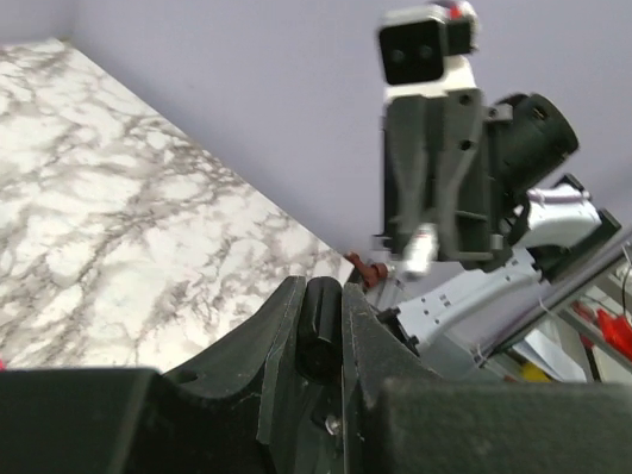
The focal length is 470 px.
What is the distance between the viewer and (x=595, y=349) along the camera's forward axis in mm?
1459

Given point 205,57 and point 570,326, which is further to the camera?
point 570,326

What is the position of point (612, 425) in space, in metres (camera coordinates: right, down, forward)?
(0.022, 0.014, 0.033)

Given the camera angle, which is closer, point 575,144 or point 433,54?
point 433,54

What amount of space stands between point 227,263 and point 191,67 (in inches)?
15.70

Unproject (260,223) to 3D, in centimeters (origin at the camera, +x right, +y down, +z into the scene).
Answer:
(-10.1, -2.5, 85.6)

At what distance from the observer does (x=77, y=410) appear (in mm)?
36

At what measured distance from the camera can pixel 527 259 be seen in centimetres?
59.3

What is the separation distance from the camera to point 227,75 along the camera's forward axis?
0.867 metres

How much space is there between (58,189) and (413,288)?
661 mm

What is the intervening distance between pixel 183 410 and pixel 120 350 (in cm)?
56.4

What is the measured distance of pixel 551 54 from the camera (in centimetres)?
68.3

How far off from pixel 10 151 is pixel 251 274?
14.85 inches

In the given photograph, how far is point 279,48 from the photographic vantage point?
0.815 m

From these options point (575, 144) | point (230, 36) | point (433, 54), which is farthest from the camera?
point (230, 36)

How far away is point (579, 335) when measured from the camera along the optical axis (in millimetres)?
1416

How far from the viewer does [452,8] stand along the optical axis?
28.4 centimetres

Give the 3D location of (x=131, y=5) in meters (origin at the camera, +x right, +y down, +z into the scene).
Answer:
(-0.337, -0.424, 0.862)

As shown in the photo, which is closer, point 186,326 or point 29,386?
point 29,386

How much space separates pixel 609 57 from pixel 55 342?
82.3 centimetres

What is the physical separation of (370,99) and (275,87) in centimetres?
17.7

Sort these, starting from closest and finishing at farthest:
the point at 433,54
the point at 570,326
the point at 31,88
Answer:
1. the point at 433,54
2. the point at 31,88
3. the point at 570,326

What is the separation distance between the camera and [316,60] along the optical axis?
0.804 meters
